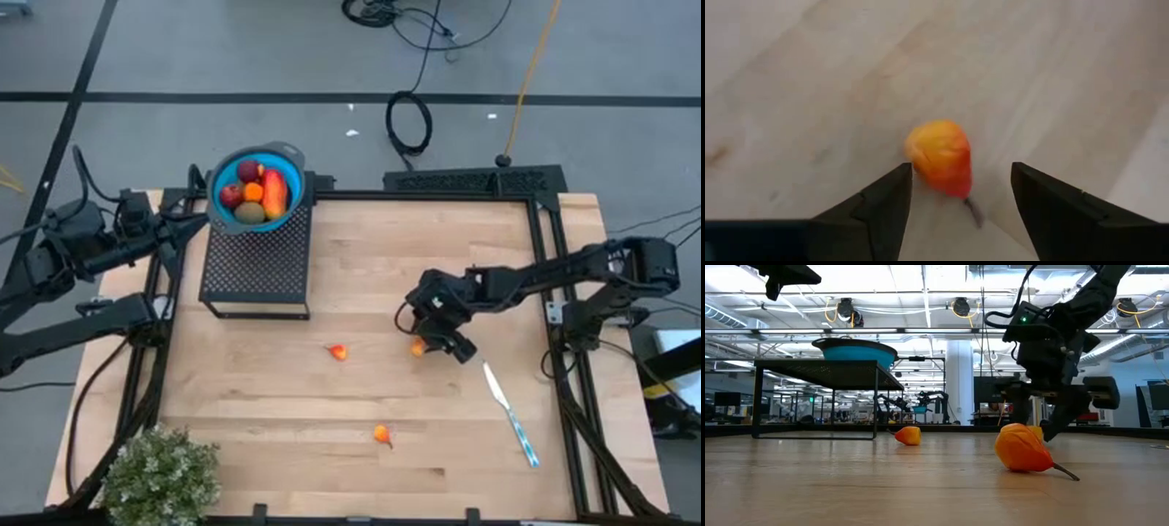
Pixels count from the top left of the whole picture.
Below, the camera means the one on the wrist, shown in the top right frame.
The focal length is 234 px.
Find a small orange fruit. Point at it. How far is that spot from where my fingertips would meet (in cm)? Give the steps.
Where the fingertips would meet: pixel (960, 171), depth ≈ 10.9 cm
Small orange fruit: pixel (941, 157), depth ≈ 10.3 cm
Ahead = object depth - fingertip depth = 10.3 - 10.9 = -0.6 cm
Right of the fingertips ≈ -0.9 cm
Down from the fingertips ≈ -0.7 cm
Distance = sqrt(ahead^2 + right^2 + down^2) = sqrt((-0.6)^2 + (-0.9)^2 + (-0.7)^2) = 1.3 cm
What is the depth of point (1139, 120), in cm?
14.9
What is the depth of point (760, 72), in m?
0.122
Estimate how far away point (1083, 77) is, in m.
0.150
